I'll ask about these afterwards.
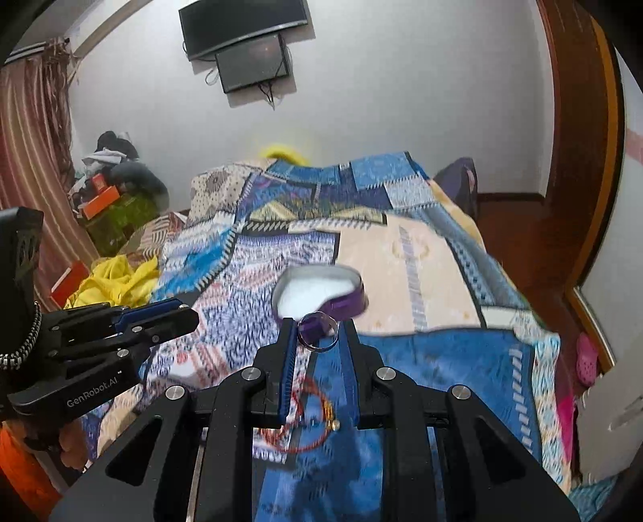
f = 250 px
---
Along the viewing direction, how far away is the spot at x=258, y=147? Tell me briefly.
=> The spot at x=258, y=147 is at a depth of 139.2 centimetres.
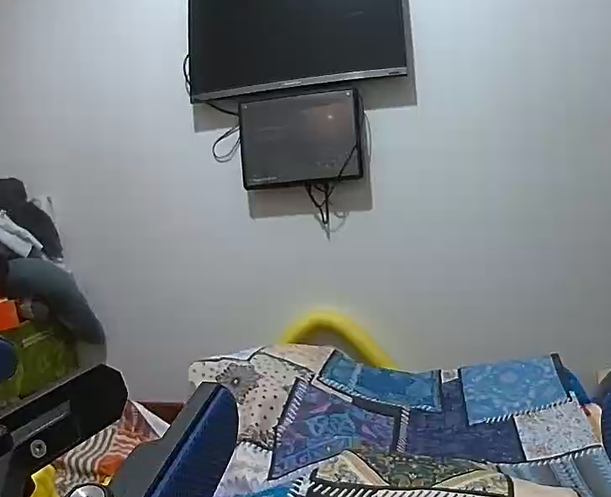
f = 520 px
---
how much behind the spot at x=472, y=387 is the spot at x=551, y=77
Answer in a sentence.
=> Along the optical axis, the spot at x=551, y=77 is offset behind the spot at x=472, y=387 by 52.8 centimetres.
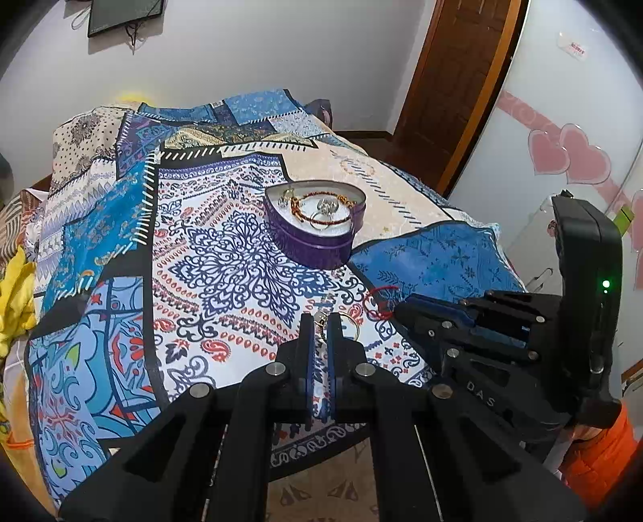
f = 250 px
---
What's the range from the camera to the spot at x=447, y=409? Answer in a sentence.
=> From the lens, the spot at x=447, y=409 is about 5.5 centimetres away.
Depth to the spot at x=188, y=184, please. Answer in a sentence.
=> The spot at x=188, y=184 lies at roughly 24.9 centimetres from the camera.
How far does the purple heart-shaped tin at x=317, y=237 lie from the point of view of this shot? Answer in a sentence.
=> The purple heart-shaped tin at x=317, y=237 sits 18.9 centimetres from the camera.
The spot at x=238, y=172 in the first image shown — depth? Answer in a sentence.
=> Seen from the camera, the spot at x=238, y=172 in the first image shown lies at a depth of 69.7 centimetres.
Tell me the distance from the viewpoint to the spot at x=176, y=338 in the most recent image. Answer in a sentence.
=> In camera coordinates, the spot at x=176, y=338 in the most recent image has a depth of 11.9 centimetres.
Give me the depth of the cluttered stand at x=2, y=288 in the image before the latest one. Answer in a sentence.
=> Along the camera's viewing axis, the cluttered stand at x=2, y=288 in the image before the latest one is 159.4 centimetres out.
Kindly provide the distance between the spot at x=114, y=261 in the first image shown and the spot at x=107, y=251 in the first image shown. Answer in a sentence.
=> A string stretched from the spot at x=114, y=261 in the first image shown to the spot at x=107, y=251 in the first image shown would measure 112.3 centimetres.
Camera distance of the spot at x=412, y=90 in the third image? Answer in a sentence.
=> The estimated depth of the spot at x=412, y=90 in the third image from the camera is 162.3 centimetres.
